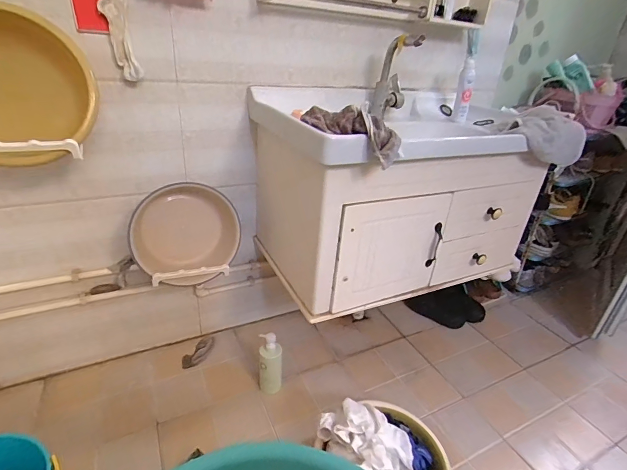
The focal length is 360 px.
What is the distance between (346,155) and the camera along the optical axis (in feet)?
2.300

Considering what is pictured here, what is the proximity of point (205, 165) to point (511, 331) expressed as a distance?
1.361 metres

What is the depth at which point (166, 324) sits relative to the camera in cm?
128.8

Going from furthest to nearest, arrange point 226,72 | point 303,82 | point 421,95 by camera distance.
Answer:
point 421,95
point 303,82
point 226,72

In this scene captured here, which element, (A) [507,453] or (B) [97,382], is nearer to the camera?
(A) [507,453]

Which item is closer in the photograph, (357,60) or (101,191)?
(101,191)

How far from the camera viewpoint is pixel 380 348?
4.663 ft

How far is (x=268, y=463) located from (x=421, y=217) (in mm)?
667

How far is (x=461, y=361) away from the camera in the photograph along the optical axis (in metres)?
1.474

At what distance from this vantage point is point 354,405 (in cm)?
91.5

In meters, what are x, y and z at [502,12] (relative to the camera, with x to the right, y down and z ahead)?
(0.668, -0.788, 1.273)

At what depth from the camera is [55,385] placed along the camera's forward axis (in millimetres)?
1120

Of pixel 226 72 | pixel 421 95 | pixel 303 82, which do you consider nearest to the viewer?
pixel 226 72

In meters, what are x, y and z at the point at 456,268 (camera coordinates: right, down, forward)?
(0.441, 0.103, 1.114)

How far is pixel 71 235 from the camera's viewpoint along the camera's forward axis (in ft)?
3.269

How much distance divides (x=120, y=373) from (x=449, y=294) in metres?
1.298

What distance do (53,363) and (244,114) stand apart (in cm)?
99.9

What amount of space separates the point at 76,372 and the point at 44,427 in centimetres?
21.0

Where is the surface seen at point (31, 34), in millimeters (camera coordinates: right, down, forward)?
(-582, -413, 744)

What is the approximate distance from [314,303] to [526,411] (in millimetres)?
819

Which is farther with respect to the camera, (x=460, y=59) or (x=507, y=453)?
(x=460, y=59)

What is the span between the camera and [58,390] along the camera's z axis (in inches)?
43.23

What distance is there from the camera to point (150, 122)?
0.960 metres
